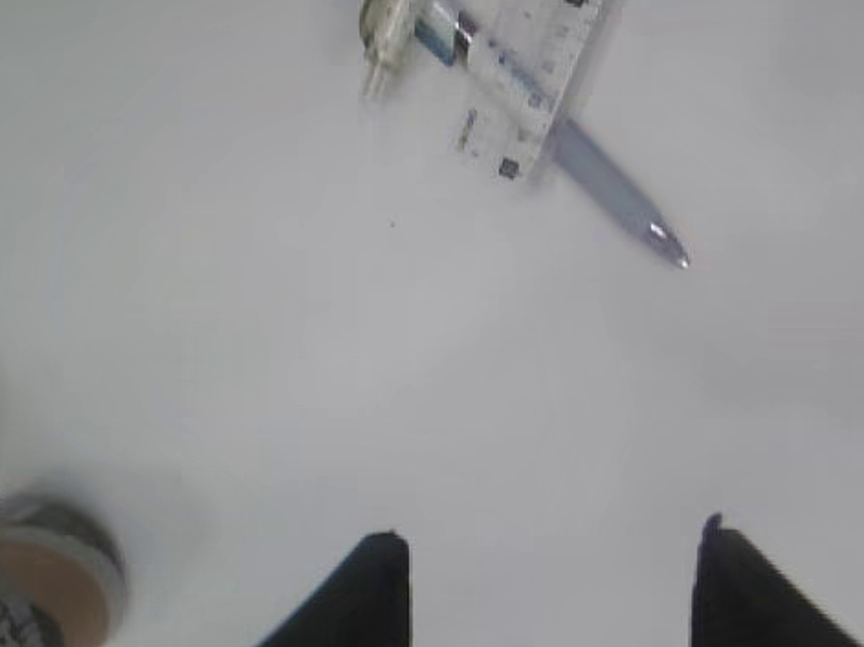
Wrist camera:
[request] What distance lies between the grey pen and the tips of the gripper?
[reply] 7 inches.
